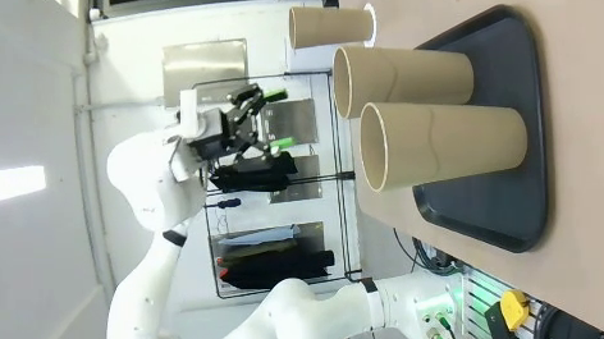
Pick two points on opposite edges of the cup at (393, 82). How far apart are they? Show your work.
Actual size ≈ 17.0 cm
Endpoints: (334, 82), (474, 82)
Apparent size = 474 - 334 = 140 px
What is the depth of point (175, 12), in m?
3.94
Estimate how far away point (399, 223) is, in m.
0.87
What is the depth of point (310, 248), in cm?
418.3
